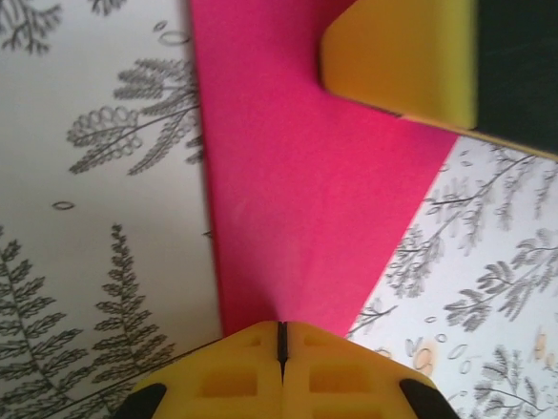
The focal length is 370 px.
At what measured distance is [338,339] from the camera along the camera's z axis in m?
0.08

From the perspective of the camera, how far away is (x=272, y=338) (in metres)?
0.08

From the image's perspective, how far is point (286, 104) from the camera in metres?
0.09

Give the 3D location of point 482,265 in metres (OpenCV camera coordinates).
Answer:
(0.083, 0.023, 0.152)

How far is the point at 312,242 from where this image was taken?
0.10 m

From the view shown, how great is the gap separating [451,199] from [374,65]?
0.249 feet

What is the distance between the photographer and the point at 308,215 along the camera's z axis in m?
0.10

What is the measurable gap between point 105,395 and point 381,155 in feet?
0.30

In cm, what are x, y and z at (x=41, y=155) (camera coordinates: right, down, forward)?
(-4.3, -1.0, 6.5)

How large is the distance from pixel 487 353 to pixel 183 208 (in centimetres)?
15.4

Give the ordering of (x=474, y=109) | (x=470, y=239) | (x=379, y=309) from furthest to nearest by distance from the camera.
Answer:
(x=470, y=239) > (x=379, y=309) > (x=474, y=109)

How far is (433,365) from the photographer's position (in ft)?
0.47

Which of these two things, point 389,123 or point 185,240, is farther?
point 389,123

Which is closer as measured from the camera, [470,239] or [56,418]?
[56,418]

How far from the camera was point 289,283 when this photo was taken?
0.10 m

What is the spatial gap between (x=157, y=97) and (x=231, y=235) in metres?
0.03

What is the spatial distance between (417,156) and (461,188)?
3.0 cm

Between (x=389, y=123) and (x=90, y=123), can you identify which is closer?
(x=90, y=123)

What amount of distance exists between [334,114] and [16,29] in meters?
0.07

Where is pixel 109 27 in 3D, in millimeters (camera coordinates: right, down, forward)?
(-32, -34, 68)

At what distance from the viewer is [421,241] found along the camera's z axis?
0.419ft

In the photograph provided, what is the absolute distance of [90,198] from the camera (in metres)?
0.07

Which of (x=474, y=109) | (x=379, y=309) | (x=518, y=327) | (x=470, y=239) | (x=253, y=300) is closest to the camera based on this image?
(x=474, y=109)
